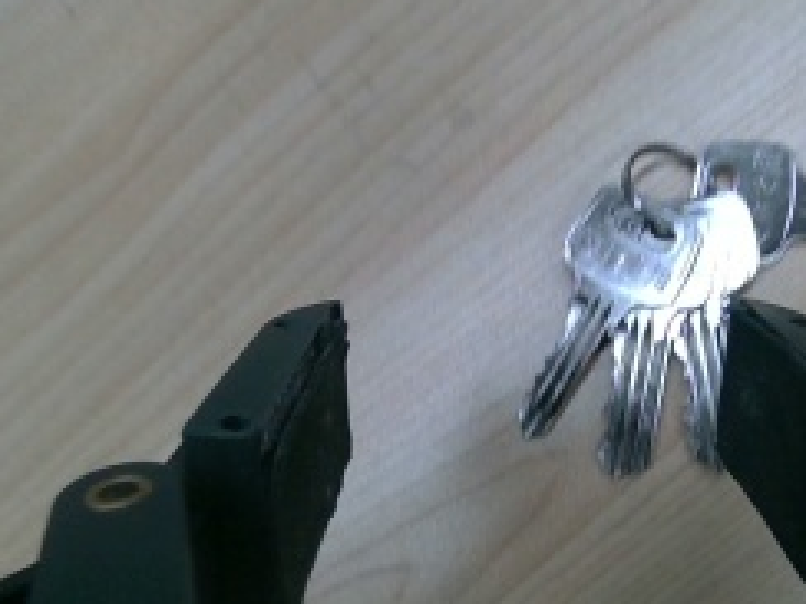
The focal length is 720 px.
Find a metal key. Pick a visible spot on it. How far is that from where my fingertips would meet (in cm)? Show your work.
Where the fingertips would meet: at (527, 355), depth ≈ 11.2 cm
Metal key: at (629, 262), depth ≈ 14.2 cm
Forward = object depth − fingertip depth = 14.2 − 11.2 = 3.0 cm
Right of the fingertips ≈ 2.3 cm
Down from the fingertips ≈ -1.7 cm
Total distance = √(forward² + right² + down²) = √(3.0² + 2.3² + (-1.7)²) = 4.1 cm
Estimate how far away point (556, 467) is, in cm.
13.9
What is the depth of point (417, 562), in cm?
14.2
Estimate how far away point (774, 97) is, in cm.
14.2
